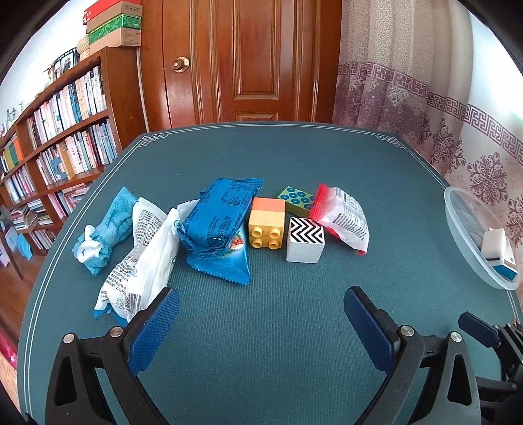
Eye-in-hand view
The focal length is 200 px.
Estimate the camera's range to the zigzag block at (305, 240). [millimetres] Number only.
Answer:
167
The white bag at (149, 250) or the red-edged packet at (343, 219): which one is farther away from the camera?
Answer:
red-edged packet
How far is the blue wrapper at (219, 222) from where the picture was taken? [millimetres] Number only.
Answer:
158
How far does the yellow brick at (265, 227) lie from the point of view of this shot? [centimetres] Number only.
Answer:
17.7
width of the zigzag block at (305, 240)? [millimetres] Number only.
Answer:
32
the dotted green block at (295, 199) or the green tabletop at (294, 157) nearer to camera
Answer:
dotted green block
